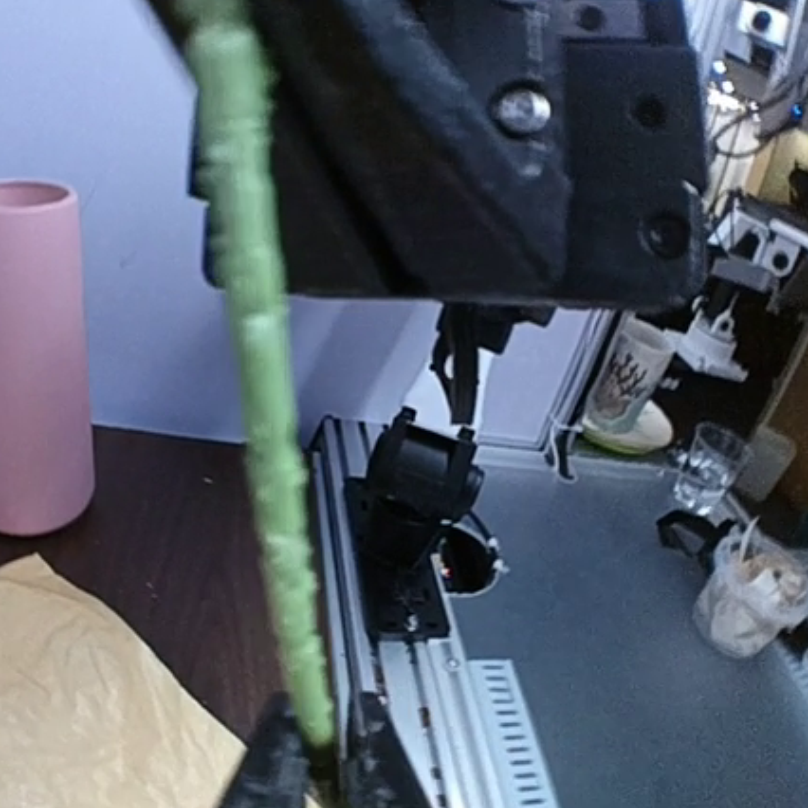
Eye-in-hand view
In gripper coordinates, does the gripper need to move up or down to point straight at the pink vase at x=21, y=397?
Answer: Down
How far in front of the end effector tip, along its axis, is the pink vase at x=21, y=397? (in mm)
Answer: Around 317 millimetres
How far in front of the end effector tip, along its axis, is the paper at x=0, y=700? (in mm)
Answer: Around 161 millimetres
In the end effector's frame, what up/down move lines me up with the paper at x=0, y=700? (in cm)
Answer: Down: 23.2 centimetres
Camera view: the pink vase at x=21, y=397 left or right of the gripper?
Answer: Left
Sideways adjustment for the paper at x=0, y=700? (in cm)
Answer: Left: 20.4 centimetres
